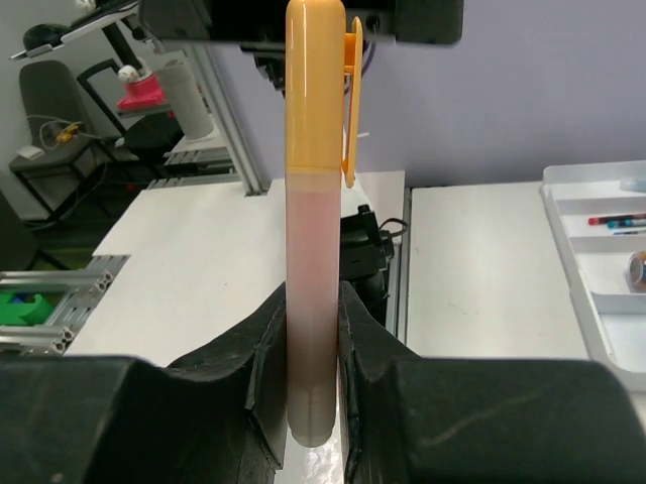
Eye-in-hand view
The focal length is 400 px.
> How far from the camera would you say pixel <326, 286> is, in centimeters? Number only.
10.7
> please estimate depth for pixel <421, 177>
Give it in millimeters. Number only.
757
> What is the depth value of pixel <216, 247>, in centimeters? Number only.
71.0
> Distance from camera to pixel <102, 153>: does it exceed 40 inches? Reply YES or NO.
YES
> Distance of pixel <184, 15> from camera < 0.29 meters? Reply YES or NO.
YES
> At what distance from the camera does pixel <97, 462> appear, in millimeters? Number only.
29
